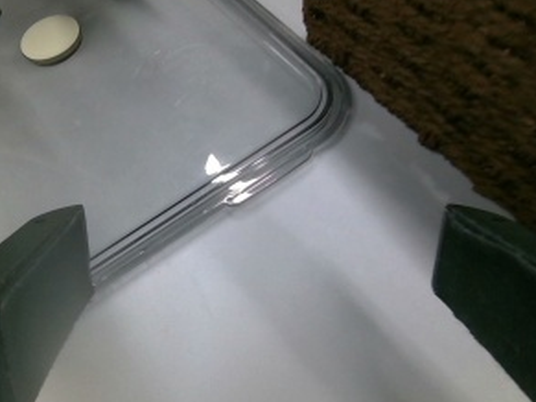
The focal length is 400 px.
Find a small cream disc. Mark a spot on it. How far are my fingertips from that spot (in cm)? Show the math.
Where the fingertips would meet: pixel (257, 220), depth ~ 11.2 cm
Small cream disc: pixel (52, 37), depth ~ 22.6 cm
Ahead = object depth - fingertip depth = 22.6 - 11.2 = 11.4 cm
Right of the fingertips ~ -10.7 cm
Down from the fingertips ~ -9.7 cm
Total distance = sqrt(ahead**2 + right**2 + down**2) = sqrt(11.4**2 + (-10.7)**2 + (-9.7)**2) = 18.4 cm
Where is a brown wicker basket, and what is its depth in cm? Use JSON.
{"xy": [500, 87], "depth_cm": 12.1}
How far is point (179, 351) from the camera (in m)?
0.143
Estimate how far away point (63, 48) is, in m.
0.220
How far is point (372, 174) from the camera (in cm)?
16.1
